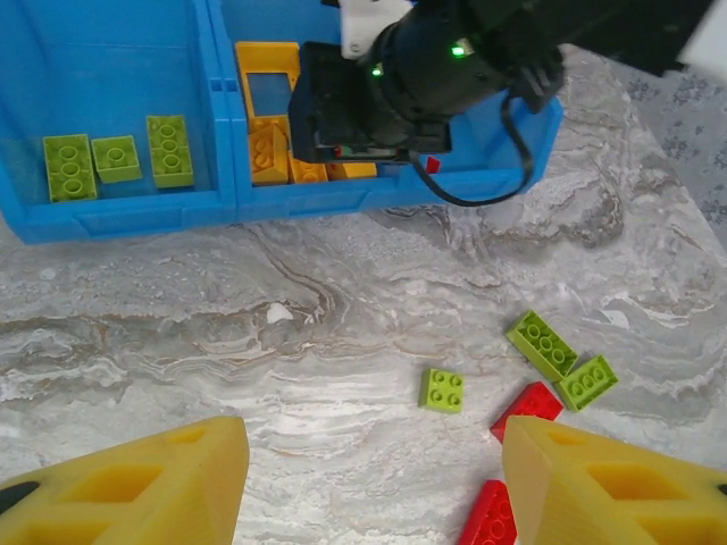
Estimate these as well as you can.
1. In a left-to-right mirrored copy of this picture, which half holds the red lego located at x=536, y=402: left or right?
Left.
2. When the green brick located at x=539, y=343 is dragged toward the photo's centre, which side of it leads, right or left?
Left.
